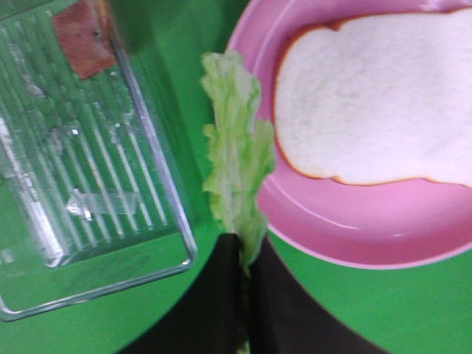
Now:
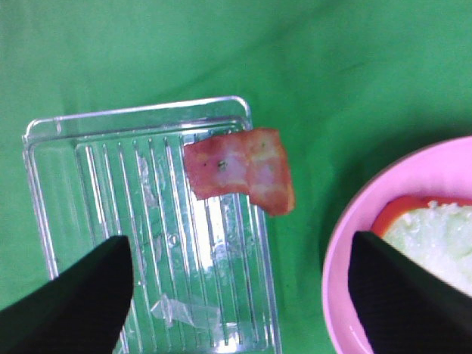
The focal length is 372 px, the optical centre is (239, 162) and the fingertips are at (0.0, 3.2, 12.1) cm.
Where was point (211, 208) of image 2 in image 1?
[100, 86]
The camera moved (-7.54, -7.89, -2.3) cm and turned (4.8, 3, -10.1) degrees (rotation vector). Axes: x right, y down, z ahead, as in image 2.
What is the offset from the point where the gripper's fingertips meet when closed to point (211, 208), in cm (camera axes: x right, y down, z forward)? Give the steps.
Match in image 1: (100, 86)
Lens distortion: small
Corrected for the turn = (100, 86) rotated by (-4.8, -3, 10.1) degrees = (93, 92)
Disparity in x = 93 − 211 = -118 px
Pixels from centre = 93 − 239 = -146 px
Depth = (focal length × move right − pixels from centre × move ahead) ÷ disparity = (372 × (-7.54) − (-146) × (-2.3)) ÷ (-118) = (-2804.88 − 335.8) ÷ (-118) = -3140.68 ÷ (-118) = 26.6 cm
Right of the camera = (x − centre x) × depth ÷ focal length = (211 − 239) × 26.6 ÷ 372 = -2.0 cm
Down from the camera = (y − centre y) × depth ÷ focal length = (208 − 162) × 26.6 ÷ 372 = 3.3 cm
From the fingertips = (right, down, depth) − fingertips = (-2.0, 3.3, 26.6) − (0.0, 3.2, 12.1) = (-2.0, 0.1, 14.5) cm
Between the fingers? no
